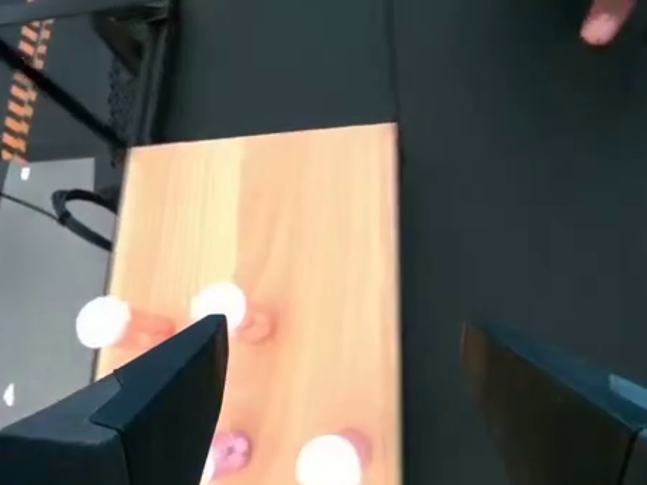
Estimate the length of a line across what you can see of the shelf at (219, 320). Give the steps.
Real size ≈ 18.0 cm
Opposite edges: (77, 322), (398, 318)
Size in pixels = √((398 − 77)² + (322 − 318)²) = 321 px
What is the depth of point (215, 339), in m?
0.095
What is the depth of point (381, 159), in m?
0.300
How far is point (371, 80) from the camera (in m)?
0.369
